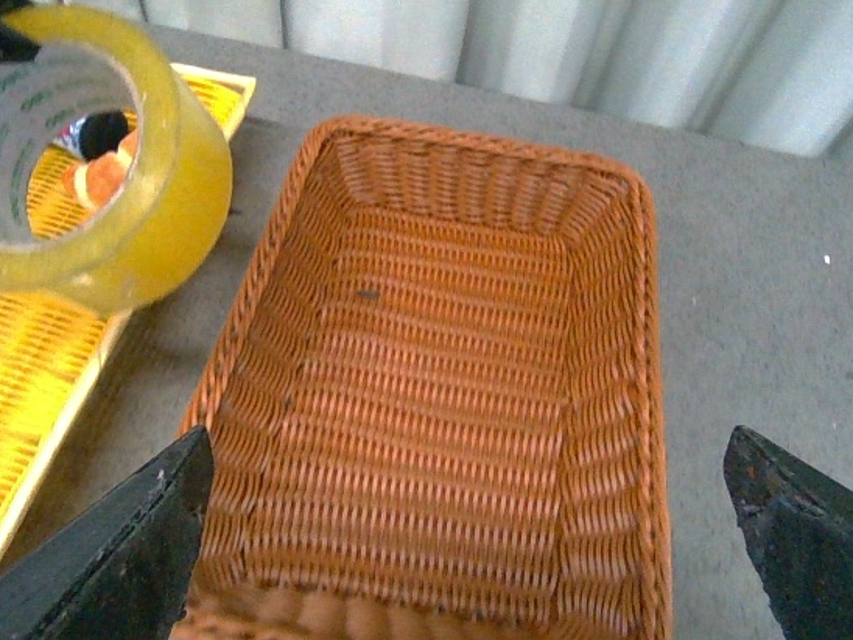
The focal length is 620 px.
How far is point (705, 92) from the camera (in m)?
0.569
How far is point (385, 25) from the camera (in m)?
0.565
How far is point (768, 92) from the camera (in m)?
0.562
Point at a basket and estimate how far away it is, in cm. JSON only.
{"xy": [428, 397], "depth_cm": 38.6}
